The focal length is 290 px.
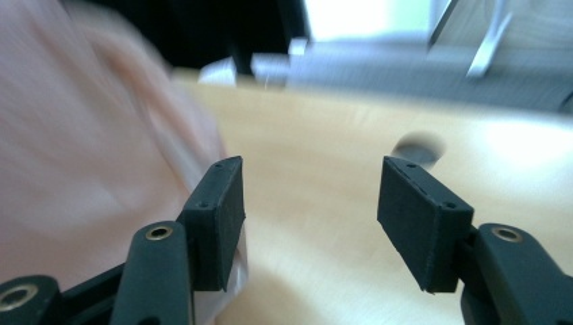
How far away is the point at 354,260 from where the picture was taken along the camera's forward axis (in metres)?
0.26

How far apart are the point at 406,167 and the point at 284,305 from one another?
203mm

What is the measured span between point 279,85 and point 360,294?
1.55 meters

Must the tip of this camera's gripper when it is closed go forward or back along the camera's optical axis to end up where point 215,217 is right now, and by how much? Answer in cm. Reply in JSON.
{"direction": "back", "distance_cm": 4.2}

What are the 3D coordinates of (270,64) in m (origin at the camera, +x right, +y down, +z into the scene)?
(-0.092, -0.637, 1.895)

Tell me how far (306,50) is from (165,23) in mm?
903

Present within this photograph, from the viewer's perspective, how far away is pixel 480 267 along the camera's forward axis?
0.208 feet

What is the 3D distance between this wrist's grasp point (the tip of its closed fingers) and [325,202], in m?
0.20

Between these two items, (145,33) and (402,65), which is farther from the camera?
(402,65)

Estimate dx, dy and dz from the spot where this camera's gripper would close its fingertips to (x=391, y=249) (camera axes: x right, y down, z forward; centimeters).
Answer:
(8.5, 6.9, 14.7)

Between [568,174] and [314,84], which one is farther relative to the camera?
[314,84]

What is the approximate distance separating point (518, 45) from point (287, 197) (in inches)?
63.96

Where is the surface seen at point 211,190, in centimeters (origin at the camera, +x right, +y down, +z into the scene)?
(-2.0, 0.7, 8.0)

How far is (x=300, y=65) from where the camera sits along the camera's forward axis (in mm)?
1792

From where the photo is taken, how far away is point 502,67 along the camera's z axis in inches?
51.25

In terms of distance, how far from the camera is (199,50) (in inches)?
57.22

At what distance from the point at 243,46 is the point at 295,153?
131.7 cm

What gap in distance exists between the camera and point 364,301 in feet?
0.78

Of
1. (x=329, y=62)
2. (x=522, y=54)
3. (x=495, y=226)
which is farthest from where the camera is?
(x=329, y=62)

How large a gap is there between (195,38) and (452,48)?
4.254 feet

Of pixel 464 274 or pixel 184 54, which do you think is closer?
pixel 464 274

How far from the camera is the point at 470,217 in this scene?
0.07 meters

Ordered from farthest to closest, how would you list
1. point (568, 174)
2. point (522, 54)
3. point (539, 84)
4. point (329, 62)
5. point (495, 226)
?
point (329, 62), point (522, 54), point (539, 84), point (568, 174), point (495, 226)

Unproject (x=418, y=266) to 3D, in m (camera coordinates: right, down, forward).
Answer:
(0.036, 0.028, 0.079)

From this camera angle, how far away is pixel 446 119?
34.8 centimetres

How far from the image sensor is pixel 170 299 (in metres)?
0.05

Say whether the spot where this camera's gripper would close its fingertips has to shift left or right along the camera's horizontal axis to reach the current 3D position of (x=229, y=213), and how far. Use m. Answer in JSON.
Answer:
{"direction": "left", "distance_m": 0.024}
